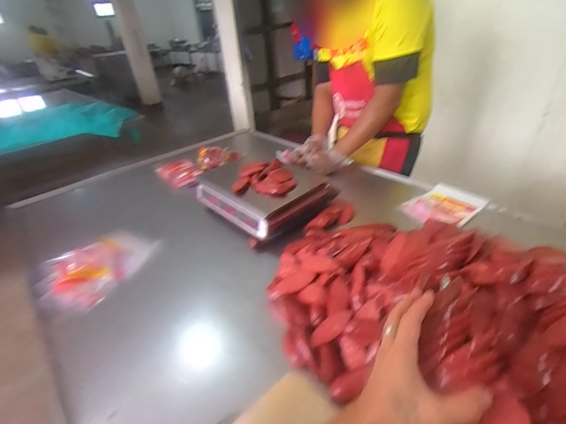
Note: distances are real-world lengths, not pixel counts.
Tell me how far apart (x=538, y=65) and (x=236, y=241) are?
1872 mm

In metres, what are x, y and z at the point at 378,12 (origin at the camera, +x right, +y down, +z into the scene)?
(0.320, -0.669, 1.022)

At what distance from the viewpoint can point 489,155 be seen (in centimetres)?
194.7

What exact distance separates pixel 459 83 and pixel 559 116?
1.838 feet

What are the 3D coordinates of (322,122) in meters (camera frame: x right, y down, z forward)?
(0.181, -0.409, 1.398)

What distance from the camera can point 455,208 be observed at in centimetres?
92.1

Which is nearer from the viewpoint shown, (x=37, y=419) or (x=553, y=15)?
(x=37, y=419)

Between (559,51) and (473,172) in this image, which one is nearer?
(559,51)

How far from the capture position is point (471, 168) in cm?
204.2

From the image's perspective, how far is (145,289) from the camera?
774 mm

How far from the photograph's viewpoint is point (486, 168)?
1973 mm

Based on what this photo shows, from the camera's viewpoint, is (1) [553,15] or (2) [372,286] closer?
(2) [372,286]

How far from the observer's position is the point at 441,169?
2174 millimetres

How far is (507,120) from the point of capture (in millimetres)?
1821

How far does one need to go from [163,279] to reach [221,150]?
2.152ft

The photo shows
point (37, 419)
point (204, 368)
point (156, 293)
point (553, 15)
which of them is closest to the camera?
point (156, 293)

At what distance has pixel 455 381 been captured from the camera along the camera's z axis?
284 mm

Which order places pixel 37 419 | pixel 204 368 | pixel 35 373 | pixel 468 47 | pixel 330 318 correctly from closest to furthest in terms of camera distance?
pixel 330 318
pixel 204 368
pixel 37 419
pixel 35 373
pixel 468 47

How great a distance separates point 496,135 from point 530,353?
1933 millimetres

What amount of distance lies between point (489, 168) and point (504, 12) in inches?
34.20

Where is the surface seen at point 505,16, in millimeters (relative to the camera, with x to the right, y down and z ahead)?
(1192, -1048, 1632)

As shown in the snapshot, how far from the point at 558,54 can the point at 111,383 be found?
2.351 metres

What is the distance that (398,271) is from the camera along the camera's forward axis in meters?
0.527
